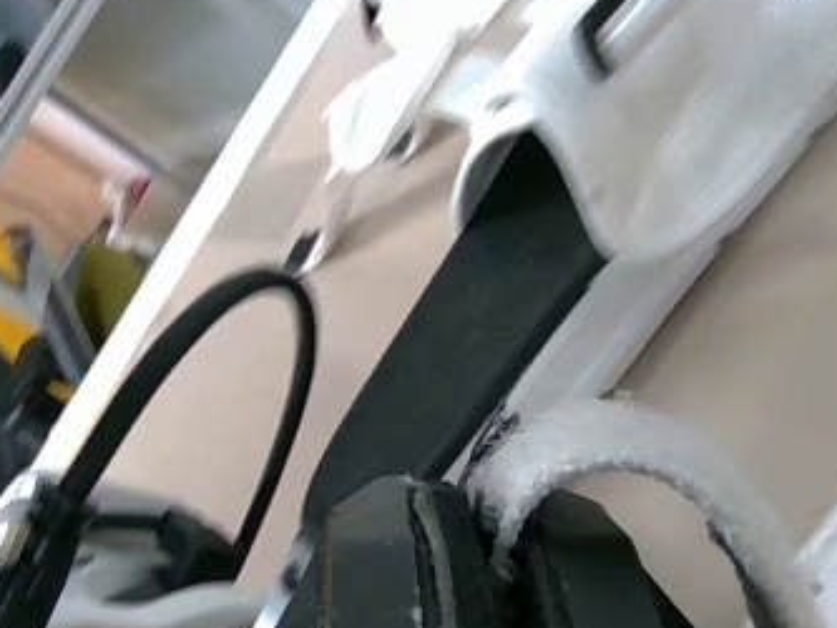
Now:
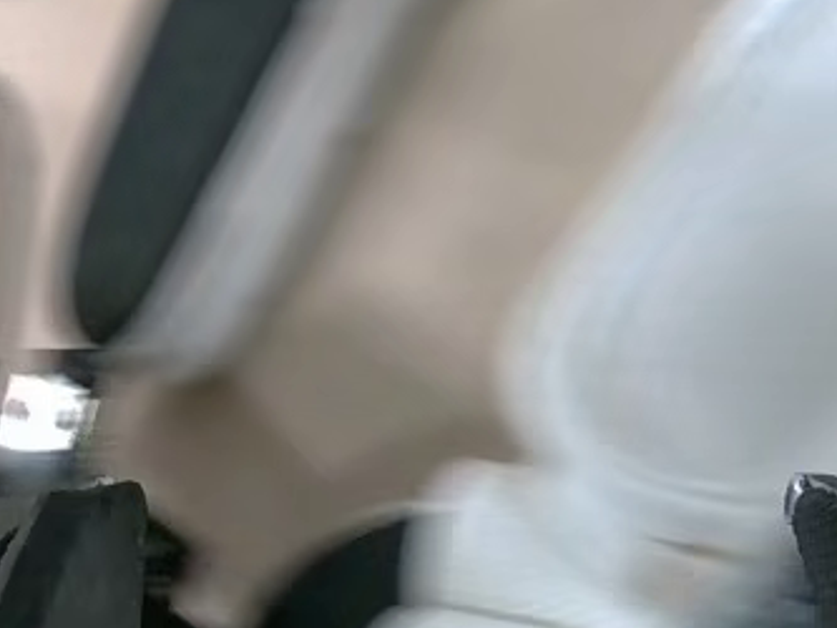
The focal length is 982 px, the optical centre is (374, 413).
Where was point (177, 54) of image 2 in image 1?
[454, 313]
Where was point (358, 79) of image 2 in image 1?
[616, 343]
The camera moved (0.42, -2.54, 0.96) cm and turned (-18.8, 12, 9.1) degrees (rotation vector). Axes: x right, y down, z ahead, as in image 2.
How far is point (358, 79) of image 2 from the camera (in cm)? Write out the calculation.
Same point in image 1: (616, 343)
Lens distortion: small
Corrected for the turn = (616, 343) rotated by (18.8, -12, -9.1) degrees = (374, -18)
Parallax in y = -18 − 79 = -97 px
Pixels from centre = -18 − 413 = -431 px
Depth = (focal length × move down − pixels from centre × move ahead) ÷ parallax = (982 × (-2.54) − (-431) × 0.96) ÷ (-97) = (-2494.28 − (-413.76)) ÷ (-97) = -2080.52 ÷ (-97) = 21.4 cm
